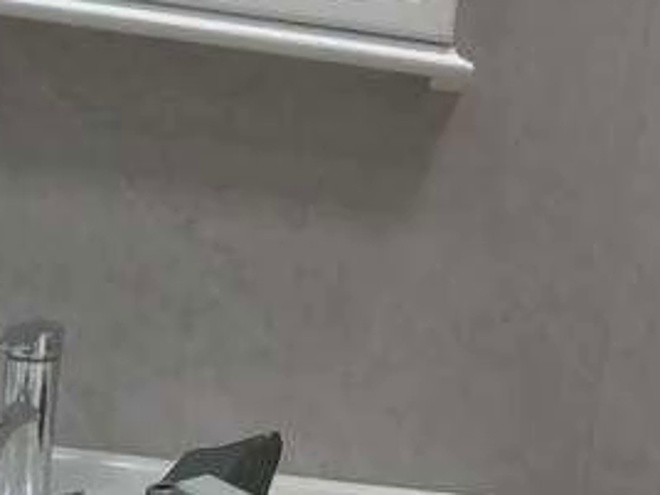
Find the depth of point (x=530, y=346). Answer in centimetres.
84.5 centimetres.
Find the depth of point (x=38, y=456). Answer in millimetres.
Looks like 813 millimetres.
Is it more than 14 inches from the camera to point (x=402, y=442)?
Yes
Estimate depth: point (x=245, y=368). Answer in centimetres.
I'd say 86.7 centimetres.
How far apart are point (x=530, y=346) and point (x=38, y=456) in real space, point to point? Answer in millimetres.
The distance is about 420 millimetres.
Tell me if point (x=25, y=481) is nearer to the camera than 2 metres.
Yes
